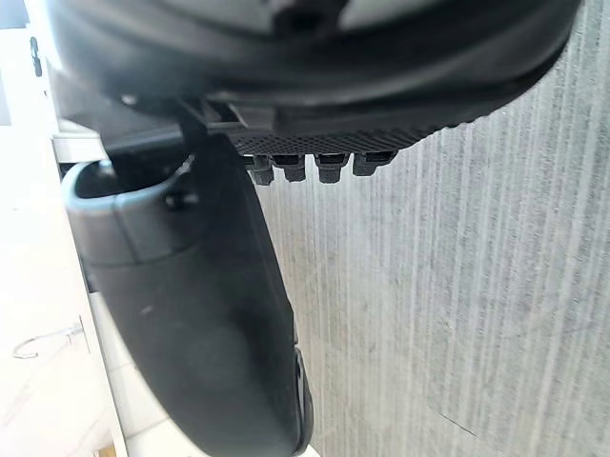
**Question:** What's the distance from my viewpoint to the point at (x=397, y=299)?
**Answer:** 83.1 centimetres

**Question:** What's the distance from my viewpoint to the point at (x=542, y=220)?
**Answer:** 53.1 centimetres

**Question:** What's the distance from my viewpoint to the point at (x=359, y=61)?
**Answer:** 5.0 centimetres

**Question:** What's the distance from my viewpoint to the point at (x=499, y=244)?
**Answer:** 59.6 centimetres

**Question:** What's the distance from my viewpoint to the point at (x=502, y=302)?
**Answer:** 61.3 centimetres

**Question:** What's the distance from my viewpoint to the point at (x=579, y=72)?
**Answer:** 45.3 centimetres

